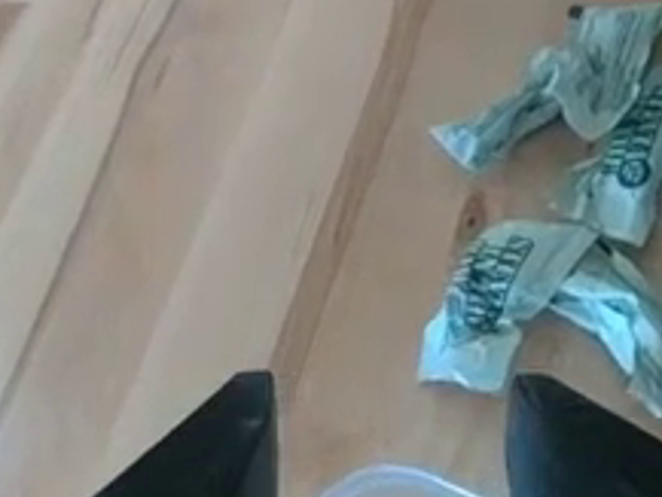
Input: Can you tell if the spot at pixel 395,352 is closer to the camera than the spot at pixel 163,150?
Output: yes
Input: At what distance from the camera does the spot at pixel 608,19 appear?
Output: 29.0 centimetres
Input: Guess how far the spot at pixel 291,160 is from the lens.
Output: 31.9 centimetres
Input: Give the depth of the spot at pixel 273,117 relative to the camera.
Output: 33.1 centimetres
Input: Depth reading at the spot at pixel 193,248?
Output: 31.8 centimetres
Input: Estimate how far from the lens the spot at pixel 504,147 is.
Output: 28.3 centimetres
Input: How far apart are the spot at pixel 273,117 and the spot at pixel 291,160 in real space, point to point?
Output: 2.1 centimetres
Input: how far apart the spot at pixel 193,248 and the spot at pixel 608,19
Output: 14.5 centimetres
